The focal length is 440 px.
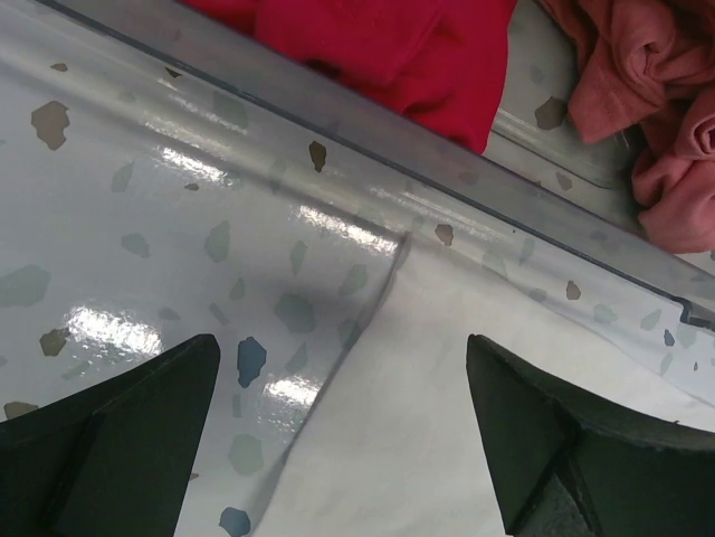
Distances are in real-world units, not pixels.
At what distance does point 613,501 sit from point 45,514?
3.40 inches

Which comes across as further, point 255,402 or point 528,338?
point 528,338

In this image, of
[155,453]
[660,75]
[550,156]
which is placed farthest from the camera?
[550,156]

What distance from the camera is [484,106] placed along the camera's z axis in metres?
0.18

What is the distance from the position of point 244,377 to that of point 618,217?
0.660ft

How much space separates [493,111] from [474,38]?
31 mm

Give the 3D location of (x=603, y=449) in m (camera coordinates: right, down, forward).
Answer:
(0.037, 0.027, 0.066)

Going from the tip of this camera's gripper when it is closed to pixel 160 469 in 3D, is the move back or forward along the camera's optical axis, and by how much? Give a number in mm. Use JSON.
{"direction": "back", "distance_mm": 44}

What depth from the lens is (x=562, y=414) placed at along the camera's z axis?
0.266 ft

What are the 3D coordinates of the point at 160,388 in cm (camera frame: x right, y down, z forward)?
(-4.9, 2.8, 10.4)

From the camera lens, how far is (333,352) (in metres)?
0.19

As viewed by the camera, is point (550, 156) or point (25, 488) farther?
point (550, 156)

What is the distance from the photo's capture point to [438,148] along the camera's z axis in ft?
0.35

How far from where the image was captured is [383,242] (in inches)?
7.67

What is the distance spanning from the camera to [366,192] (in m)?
0.19

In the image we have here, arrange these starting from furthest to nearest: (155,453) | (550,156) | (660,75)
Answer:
(550,156) → (660,75) → (155,453)

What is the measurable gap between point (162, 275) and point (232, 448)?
80mm

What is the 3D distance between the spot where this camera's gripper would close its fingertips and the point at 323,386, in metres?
0.06

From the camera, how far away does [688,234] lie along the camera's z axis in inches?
7.73

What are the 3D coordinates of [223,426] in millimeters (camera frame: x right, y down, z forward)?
(-60, 66, 185)

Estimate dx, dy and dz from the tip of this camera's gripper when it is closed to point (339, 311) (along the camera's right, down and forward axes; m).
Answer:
(-0.003, -0.007, 0.045)

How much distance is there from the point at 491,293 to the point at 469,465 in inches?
3.45

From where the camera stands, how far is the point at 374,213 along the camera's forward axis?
0.631ft

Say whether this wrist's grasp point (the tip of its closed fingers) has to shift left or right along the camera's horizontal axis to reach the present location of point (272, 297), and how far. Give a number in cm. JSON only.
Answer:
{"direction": "left", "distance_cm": 3.1}

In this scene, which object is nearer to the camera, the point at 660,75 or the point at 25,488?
the point at 25,488

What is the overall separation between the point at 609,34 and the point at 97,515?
0.741 ft

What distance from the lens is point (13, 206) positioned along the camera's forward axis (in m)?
0.16
